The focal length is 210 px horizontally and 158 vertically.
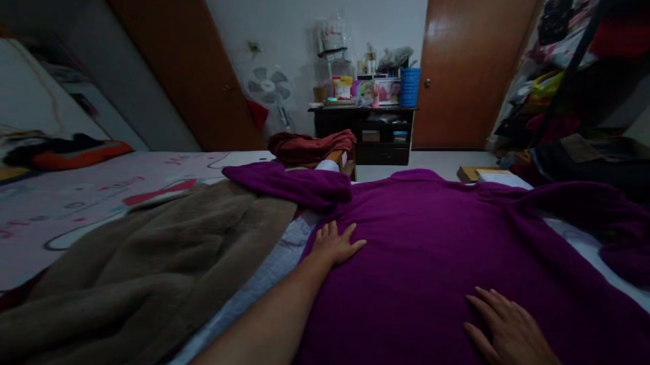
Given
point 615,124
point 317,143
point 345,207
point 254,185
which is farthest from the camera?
point 615,124

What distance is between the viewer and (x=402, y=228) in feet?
1.626

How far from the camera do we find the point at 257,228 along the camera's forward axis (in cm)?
41.1

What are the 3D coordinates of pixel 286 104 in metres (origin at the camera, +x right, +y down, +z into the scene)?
(-0.347, -1.013, 2.172)

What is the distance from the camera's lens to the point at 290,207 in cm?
46.8

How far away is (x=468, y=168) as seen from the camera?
1155mm

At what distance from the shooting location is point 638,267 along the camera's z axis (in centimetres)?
24.9

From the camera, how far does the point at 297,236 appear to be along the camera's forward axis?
479 mm

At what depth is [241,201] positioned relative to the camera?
47.4cm

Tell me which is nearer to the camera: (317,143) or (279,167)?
(279,167)

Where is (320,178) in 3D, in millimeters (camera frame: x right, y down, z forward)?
(-7, -14, 530)

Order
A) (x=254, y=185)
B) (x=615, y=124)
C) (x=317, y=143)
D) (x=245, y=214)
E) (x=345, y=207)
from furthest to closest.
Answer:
(x=615, y=124)
(x=317, y=143)
(x=345, y=207)
(x=254, y=185)
(x=245, y=214)

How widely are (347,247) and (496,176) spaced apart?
2.051 feet

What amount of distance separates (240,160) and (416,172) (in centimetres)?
98.1

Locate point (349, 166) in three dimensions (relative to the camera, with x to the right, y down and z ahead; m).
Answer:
(0.141, -0.117, 1.146)

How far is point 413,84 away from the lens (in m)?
1.469

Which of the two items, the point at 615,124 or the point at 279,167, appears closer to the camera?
the point at 279,167

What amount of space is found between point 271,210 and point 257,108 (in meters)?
2.323

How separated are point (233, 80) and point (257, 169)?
7.396ft

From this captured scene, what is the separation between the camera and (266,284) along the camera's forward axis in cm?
36.1

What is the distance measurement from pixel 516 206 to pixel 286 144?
825 millimetres

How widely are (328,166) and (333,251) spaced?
1.332 feet

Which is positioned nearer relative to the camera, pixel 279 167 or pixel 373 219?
pixel 373 219
